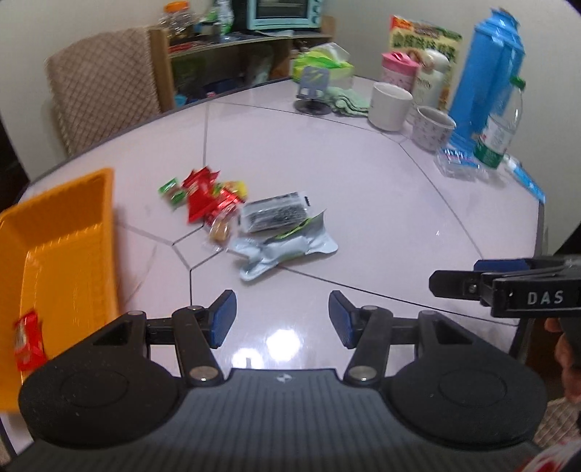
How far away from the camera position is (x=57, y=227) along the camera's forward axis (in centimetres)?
27.6

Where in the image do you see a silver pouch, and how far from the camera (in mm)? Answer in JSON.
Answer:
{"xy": [283, 252], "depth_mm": 279}

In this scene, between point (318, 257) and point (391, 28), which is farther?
point (391, 28)

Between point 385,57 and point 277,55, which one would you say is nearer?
point 385,57

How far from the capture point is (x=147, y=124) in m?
0.494

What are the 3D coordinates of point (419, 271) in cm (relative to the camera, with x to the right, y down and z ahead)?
(16.4, 5.0, 29.4)

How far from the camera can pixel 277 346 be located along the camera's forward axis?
0.764ft

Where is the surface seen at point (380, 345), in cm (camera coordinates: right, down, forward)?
(2.9, 3.5, 7.2)

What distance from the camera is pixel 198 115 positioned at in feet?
1.694

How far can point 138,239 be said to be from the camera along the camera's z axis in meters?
0.302

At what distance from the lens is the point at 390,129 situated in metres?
0.501

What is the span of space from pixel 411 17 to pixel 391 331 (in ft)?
4.335

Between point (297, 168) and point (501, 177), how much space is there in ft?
1.577

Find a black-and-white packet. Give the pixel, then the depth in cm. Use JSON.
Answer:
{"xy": [276, 212], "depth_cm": 30.8}

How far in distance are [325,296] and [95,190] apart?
307mm

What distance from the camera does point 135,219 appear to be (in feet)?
1.055

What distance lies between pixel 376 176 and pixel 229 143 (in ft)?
0.827

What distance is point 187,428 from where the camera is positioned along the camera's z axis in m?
0.041

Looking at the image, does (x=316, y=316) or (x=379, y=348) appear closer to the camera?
(x=379, y=348)

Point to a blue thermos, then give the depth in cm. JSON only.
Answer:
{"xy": [487, 76], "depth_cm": 34.8}

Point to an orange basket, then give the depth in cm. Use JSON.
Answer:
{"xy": [62, 254], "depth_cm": 27.0}
